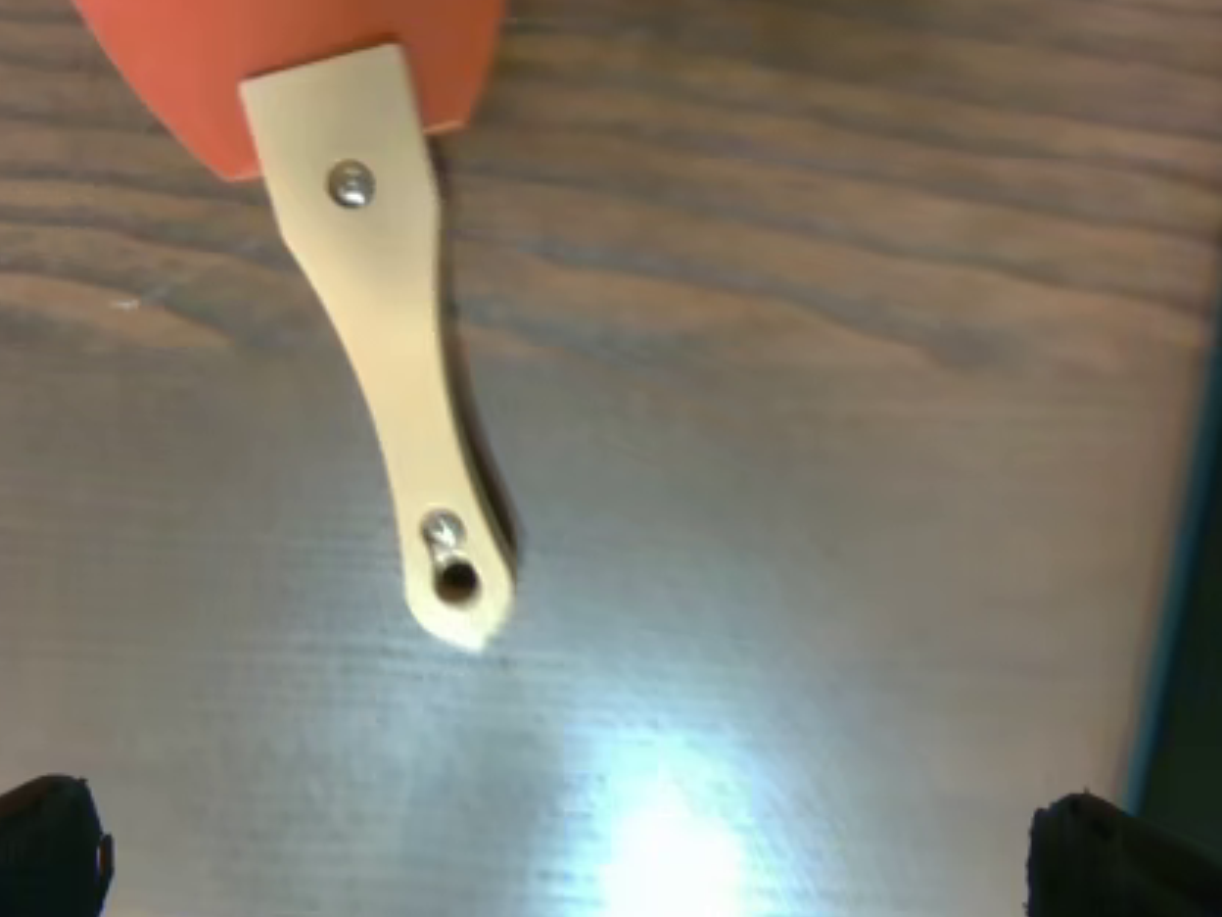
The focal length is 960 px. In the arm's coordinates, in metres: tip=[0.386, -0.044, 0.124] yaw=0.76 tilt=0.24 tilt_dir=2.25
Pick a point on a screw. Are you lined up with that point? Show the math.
Screw: at (351, 180)
Where the gripper would land: (555, 518)
Offset right in the picture ≈ -0.044 m
Offset up in the picture ≈ 0.076 m
Picture right, in the arm's axes = (cos(yaw), sin(yaw)) = (cos(0.76), sin(0.76)) = (0.725, 0.689)
Picture up, in the arm's axes = (-sin(yaw), cos(yaw)) = (-0.689, 0.725)
Move = offset right * picture right + offset up * picture up = -0.044 * (0.725, 0.689) + 0.076 * (-0.689, 0.725) = (-0.084, 0.025) m
Goal = tip + move = (0.386, -0.044) + (-0.084, 0.025) = (0.302, -0.019) m
Distance to move = sqrt((-0.084)^2 + 0.025^2) = 0.088 m
Lined up (within 0.02 m)? 0.088 >= 0.02, so no
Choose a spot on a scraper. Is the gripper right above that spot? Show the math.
Scraper: at (301, 69)
Where the gripper would land: (555, 518)
Offset right in the picture ≈ -0.053 m
Offset up in the picture ≈ 0.098 m
Picture right, in the arm's axes = (cos(yaw), sin(yaw)) = (cos(0.76), sin(0.76)) = (0.725, 0.689)
Picture up, in the arm's axes = (-sin(yaw), cos(yaw)) = (-0.689, 0.725)
Move = offset right * picture right + offset up * picture up = -0.053 * (0.725, 0.689) + 0.098 * (-0.689, 0.725) = (-0.106, 0.035) m
Goal = tip + move = (0.386, -0.044) + (-0.106, 0.035) = (0.280, -0.009) m
Distance to move = sqrt((-0.106)^2 + 0.035^2) = 0.112 m
Lined up (within 0.02 m)? 0.112 >= 0.02, so no
